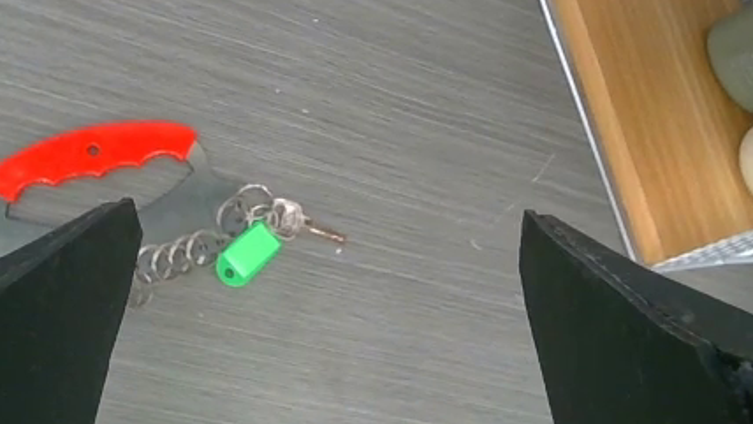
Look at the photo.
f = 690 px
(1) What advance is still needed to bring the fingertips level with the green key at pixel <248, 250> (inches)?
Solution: 5.0 in
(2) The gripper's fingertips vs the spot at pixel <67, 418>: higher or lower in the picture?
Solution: Higher
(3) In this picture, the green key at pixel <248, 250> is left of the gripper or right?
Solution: Left
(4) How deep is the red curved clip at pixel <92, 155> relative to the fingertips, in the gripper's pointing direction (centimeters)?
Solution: 16.1 cm
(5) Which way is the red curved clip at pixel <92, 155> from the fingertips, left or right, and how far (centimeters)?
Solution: Left: 13.6 cm
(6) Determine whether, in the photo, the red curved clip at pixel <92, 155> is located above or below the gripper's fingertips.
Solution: Above
